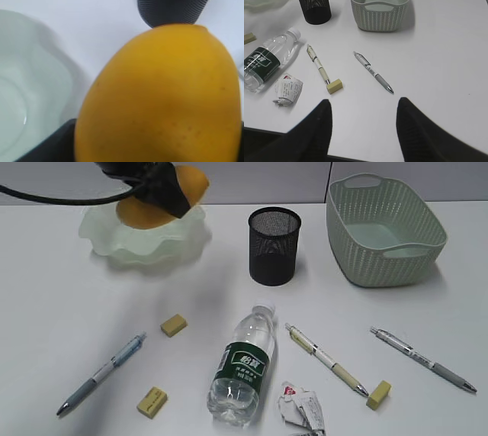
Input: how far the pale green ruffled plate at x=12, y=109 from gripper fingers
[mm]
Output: 216
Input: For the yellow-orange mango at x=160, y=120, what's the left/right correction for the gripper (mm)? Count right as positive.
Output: 1
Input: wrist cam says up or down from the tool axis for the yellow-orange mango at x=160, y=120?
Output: up
